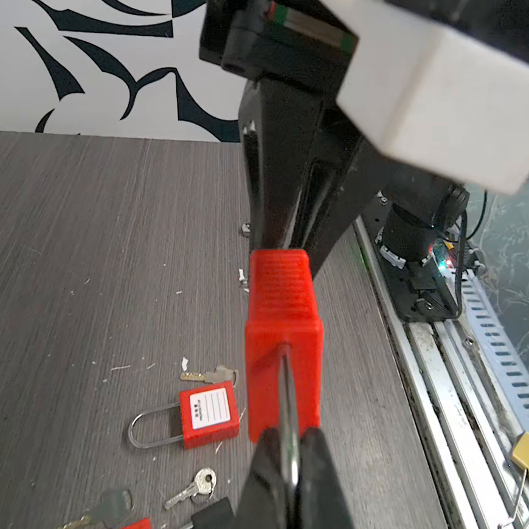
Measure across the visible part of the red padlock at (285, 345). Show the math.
Actual span ~ 2.0 cm
Edges: (245, 345), (323, 345)
Apparent span = 323 - 245 = 78 px
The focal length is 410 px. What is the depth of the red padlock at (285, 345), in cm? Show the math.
Depth = focal length * actual span / apparent span = 410 * 2.0 / 78 = 10.5 cm
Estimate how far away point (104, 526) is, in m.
0.29
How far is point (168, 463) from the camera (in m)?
0.32
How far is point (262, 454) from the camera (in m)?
0.08
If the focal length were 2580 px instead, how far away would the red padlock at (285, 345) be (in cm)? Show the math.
Depth = focal length * actual span / apparent span = 2580 * 2.0 / 78 = 66.2 cm
